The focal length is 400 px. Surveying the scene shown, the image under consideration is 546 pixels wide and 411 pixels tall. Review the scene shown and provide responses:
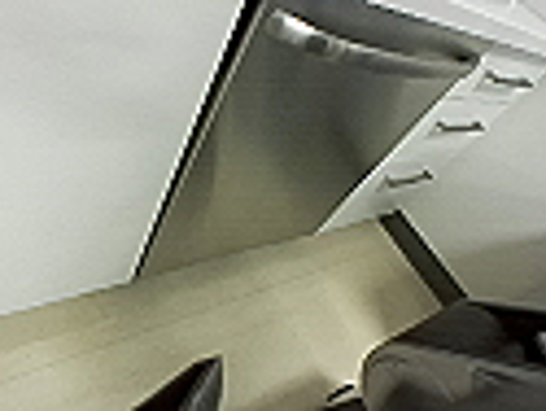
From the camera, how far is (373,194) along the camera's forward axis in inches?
50.92

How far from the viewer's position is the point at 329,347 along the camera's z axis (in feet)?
3.865

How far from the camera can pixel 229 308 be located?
1106 millimetres

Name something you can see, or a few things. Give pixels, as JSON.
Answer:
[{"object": "dishwasher", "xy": [286, 142]}]

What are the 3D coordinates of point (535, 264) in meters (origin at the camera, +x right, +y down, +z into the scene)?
(0.849, 0.192, 1.279)

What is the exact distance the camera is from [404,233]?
1.609m

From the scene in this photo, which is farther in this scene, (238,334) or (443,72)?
(238,334)

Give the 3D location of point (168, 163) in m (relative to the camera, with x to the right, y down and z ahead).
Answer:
(-0.173, -0.068, 0.654)

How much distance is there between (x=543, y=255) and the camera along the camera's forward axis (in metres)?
1.258

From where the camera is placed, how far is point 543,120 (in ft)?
3.896

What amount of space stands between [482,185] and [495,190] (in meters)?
0.043

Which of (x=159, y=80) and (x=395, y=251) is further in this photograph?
(x=395, y=251)

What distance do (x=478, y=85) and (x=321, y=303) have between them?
0.765 metres

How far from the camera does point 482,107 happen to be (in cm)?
112.9

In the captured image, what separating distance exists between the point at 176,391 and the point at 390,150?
3.359ft

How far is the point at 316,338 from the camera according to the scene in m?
1.177

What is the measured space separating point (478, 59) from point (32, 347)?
1.127 m

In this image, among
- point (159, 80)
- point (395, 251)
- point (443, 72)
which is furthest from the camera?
point (395, 251)
